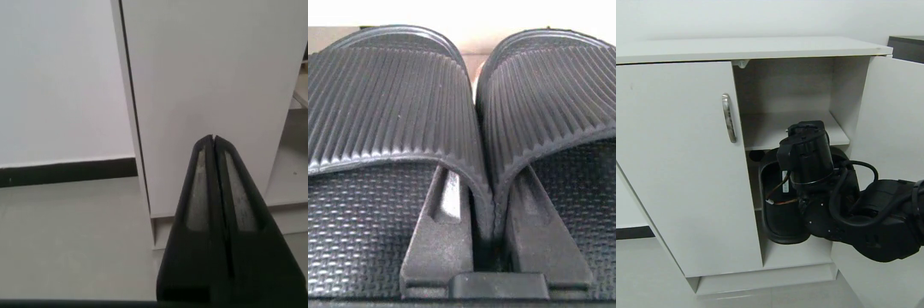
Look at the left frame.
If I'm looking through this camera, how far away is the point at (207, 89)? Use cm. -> ~39.9 centimeters
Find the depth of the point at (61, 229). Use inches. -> ~30.4 inches
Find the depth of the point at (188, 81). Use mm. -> ~390 millimeters
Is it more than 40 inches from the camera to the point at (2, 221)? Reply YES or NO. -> NO
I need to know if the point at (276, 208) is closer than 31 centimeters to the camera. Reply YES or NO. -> NO
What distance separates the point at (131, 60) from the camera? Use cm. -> ~36.6 centimeters
